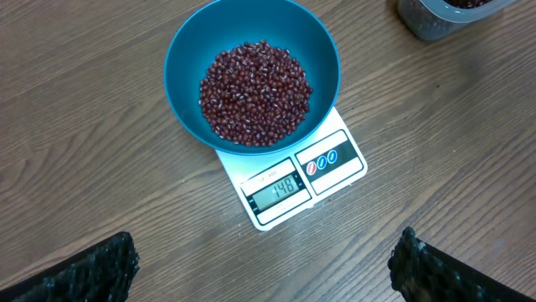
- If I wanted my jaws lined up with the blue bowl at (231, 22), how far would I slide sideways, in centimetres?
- About 4.1 centimetres left.
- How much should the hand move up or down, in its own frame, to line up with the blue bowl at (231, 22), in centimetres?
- In the gripper frame, the vertical correction needed to align with the blue bowl at (231, 22) is 6.9 centimetres up.
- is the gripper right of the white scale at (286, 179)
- No.
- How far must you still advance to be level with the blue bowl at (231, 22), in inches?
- Close to 10.3 inches.
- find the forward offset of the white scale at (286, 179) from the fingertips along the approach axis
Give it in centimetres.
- 20.3 centimetres along the approach axis.
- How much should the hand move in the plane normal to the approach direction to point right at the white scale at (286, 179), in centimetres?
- Move the gripper 2.0 centimetres right and 9.9 centimetres down.
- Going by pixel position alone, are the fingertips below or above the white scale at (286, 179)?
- In the photo, the fingertips are below the white scale at (286, 179).
